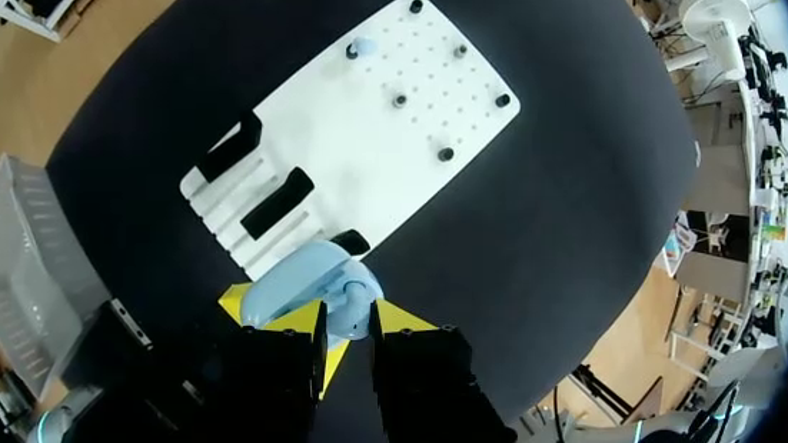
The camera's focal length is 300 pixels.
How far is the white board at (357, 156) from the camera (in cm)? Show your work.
True size: about 15.8 cm
Edges: (290, 79), (409, 216)
Apparent size = sqrt((409 - 290)^2 + (216 - 79)^2) = 181 px
Depth = focal length * true size / apparent size = 300 * 15.8 / 181 = 26.2 cm
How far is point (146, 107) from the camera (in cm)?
24.6
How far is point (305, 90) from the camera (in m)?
0.248
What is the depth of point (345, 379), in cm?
26.2
